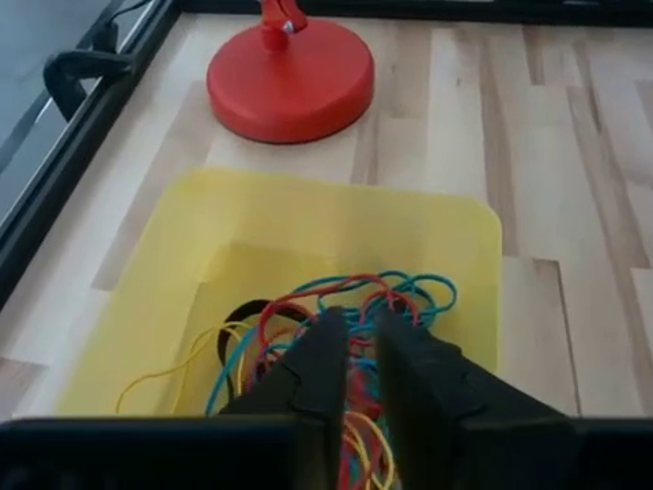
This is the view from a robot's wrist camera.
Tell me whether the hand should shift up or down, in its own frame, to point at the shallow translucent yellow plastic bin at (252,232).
down
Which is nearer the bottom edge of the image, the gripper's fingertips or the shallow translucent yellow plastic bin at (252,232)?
the gripper's fingertips
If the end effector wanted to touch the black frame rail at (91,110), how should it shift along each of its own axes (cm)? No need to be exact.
21 cm left, 4 cm up and 30 cm forward
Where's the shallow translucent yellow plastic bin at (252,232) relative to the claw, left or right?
left
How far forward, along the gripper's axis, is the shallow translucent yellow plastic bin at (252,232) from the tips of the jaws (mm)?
195 mm
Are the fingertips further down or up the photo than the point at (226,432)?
up
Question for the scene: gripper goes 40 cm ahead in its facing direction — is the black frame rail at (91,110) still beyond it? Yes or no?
no
